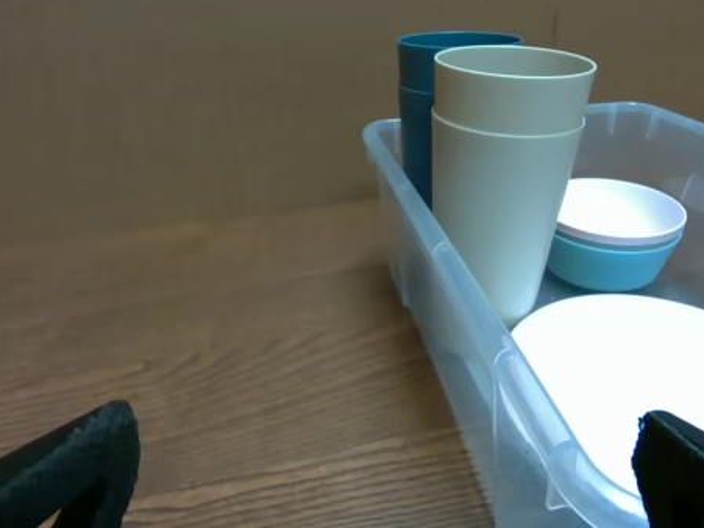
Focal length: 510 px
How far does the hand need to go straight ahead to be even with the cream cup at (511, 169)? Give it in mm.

Around 200 mm.

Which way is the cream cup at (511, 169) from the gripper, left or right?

Right.

